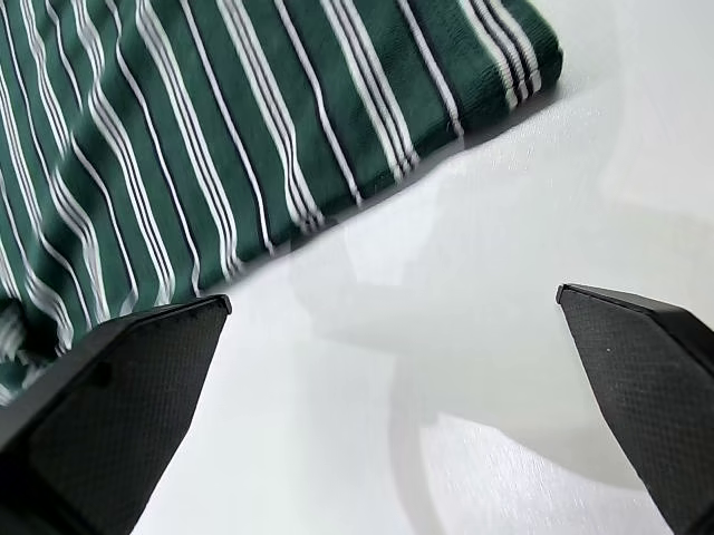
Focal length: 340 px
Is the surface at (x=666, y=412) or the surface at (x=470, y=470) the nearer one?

Comparing how far the surface at (x=666, y=412) and the surface at (x=470, y=470) are from the camera, the nearer is the surface at (x=666, y=412).

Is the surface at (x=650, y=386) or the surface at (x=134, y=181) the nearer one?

Comparing how far the surface at (x=650, y=386) and the surface at (x=134, y=181) are from the camera, the nearer is the surface at (x=650, y=386).

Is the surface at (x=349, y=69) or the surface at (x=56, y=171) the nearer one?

Comparing how far the surface at (x=349, y=69) and the surface at (x=56, y=171) are from the camera, the nearer is the surface at (x=349, y=69).

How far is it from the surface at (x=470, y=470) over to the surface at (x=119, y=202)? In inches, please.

Taking depth into account, the surface at (x=470, y=470) and the surface at (x=119, y=202) are 9.2 inches apart.

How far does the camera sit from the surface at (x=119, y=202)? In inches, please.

The z-distance from the camera to the surface at (x=119, y=202) is 7.8 inches.

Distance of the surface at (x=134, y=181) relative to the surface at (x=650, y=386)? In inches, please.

The surface at (x=650, y=386) and the surface at (x=134, y=181) sit about 9.5 inches from each other.

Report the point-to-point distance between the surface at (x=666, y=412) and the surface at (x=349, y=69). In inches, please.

The distance separating the surface at (x=666, y=412) and the surface at (x=349, y=69) is roughly 5.7 inches.

